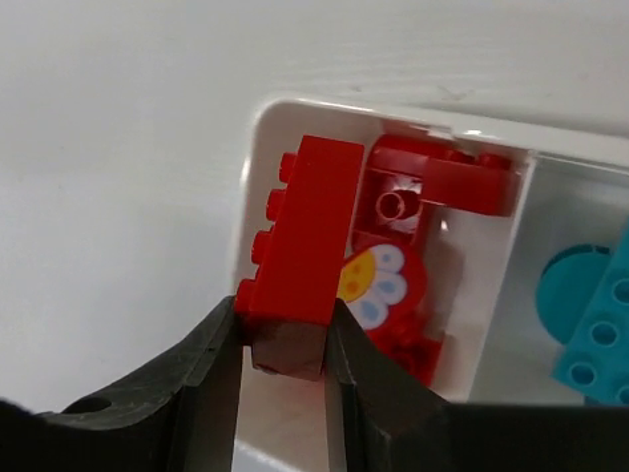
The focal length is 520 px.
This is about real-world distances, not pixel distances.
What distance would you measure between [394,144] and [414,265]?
0.056 m

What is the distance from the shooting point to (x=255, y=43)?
289mm

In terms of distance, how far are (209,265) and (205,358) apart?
227mm

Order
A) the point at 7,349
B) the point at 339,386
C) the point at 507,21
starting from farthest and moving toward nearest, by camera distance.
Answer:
1. the point at 7,349
2. the point at 507,21
3. the point at 339,386

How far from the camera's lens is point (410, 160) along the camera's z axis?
0.232 m

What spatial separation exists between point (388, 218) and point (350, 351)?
0.475 ft

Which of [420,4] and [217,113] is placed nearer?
[420,4]

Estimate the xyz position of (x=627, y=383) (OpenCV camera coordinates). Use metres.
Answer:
(0.106, 0.050, 0.176)

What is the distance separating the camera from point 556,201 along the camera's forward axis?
0.750 feet

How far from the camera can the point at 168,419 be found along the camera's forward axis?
0.068m

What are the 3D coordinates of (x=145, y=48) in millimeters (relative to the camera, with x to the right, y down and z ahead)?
(-105, -117, 323)

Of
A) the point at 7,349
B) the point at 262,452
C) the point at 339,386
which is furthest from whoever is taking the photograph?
the point at 7,349

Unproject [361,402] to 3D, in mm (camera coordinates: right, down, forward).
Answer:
(7, 24, 76)

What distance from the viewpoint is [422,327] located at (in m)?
0.244

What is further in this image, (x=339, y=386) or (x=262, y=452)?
(x=262, y=452)

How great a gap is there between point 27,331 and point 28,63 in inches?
8.06

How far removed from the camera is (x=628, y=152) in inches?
5.49

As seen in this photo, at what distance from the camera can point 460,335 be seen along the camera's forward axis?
255mm

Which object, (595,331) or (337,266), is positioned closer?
(337,266)

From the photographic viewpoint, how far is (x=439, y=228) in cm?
25.3

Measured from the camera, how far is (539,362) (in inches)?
9.34

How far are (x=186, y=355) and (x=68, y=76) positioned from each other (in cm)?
32.4

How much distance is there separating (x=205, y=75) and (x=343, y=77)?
0.088 metres
